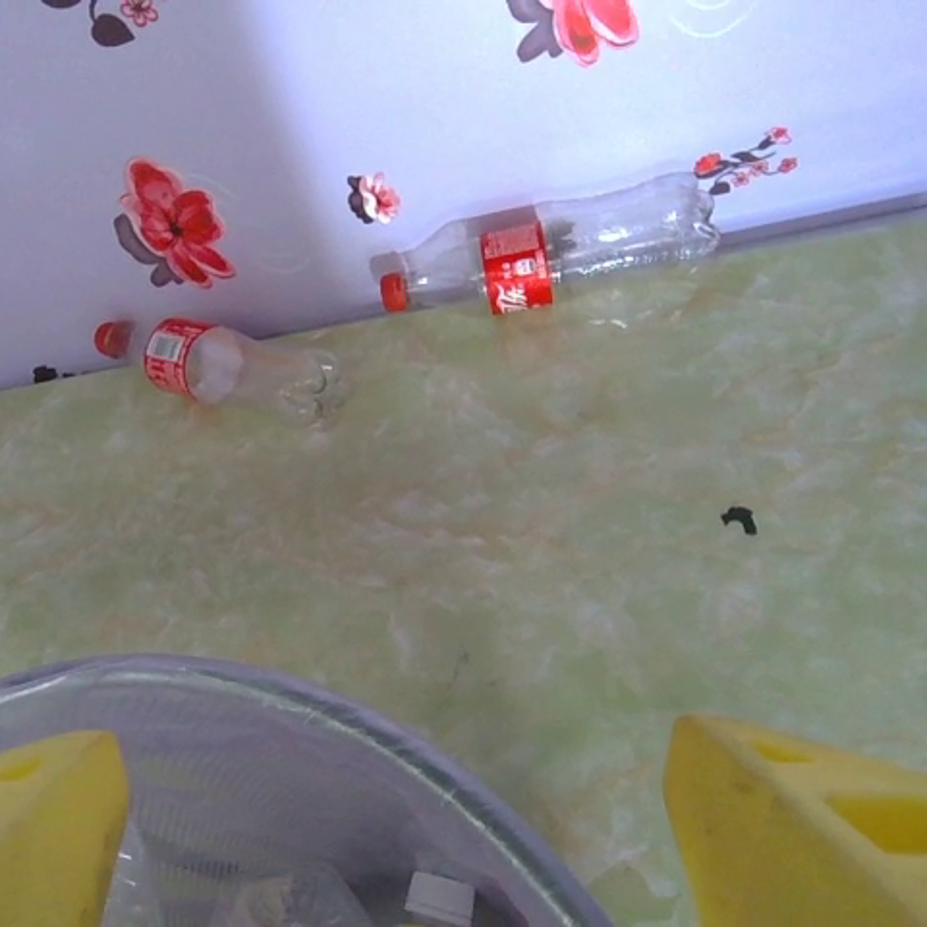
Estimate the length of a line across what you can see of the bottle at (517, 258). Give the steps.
True size ≈ 24.4 cm
Endpoints: (380, 289), (710, 217)
Size in pixels = √((710 - 380)² + (289 - 217)²) = 338 px
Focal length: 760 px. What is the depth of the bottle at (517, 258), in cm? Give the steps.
Distance from the camera = focal length · true size / size in pixels = 760 · 24.4 / 338 = 54.9 cm
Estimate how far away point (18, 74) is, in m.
0.485
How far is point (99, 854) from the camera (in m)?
0.087
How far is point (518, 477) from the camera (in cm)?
50.4
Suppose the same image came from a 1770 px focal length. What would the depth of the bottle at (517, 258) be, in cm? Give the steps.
Distance from the camera = focal length · true size / size in pixels = 1770 · 24.4 / 338 = 127.8 cm
